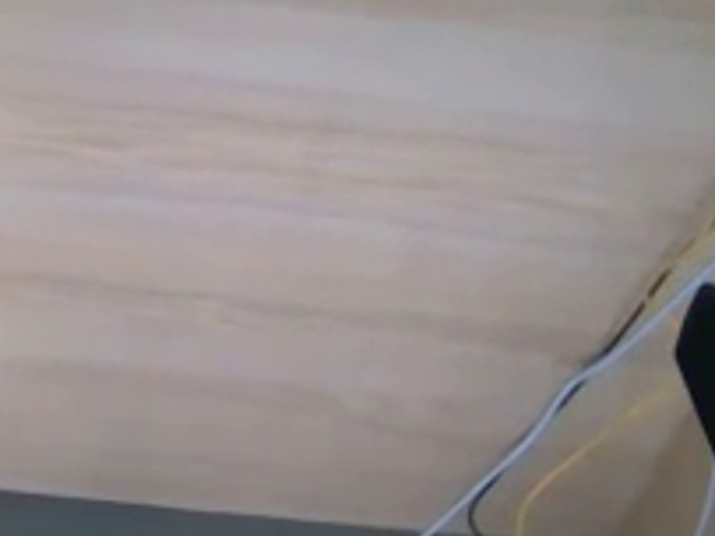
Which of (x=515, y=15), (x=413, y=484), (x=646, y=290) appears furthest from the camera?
(x=413, y=484)

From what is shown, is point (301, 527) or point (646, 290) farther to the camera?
point (301, 527)

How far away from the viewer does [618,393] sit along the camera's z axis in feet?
3.949

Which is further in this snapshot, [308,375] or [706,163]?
[308,375]

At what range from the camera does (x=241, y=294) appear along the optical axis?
1.094 m

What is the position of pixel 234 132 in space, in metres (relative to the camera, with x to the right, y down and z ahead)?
(-0.103, -0.110, 0.979)

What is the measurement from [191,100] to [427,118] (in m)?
0.192

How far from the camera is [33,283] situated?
106.8 centimetres

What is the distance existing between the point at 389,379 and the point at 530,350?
136 millimetres

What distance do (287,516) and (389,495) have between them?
4.58 inches

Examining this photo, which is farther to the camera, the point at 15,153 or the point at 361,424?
the point at 361,424

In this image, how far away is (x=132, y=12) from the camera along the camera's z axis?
0.901m

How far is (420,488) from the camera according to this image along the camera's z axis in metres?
1.293

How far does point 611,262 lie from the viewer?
3.596 ft

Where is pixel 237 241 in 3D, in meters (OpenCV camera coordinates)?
(-0.108, -0.021, 1.056)

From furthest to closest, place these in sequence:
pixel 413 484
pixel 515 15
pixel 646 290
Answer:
1. pixel 413 484
2. pixel 646 290
3. pixel 515 15

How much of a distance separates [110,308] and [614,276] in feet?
1.508

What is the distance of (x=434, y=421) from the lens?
1224mm

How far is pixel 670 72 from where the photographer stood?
975 millimetres

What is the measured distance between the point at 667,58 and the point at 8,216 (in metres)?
0.553

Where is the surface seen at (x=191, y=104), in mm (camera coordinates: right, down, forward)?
(-135, -131, 958)

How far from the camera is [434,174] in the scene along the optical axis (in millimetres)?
1023

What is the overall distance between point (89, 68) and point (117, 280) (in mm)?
223
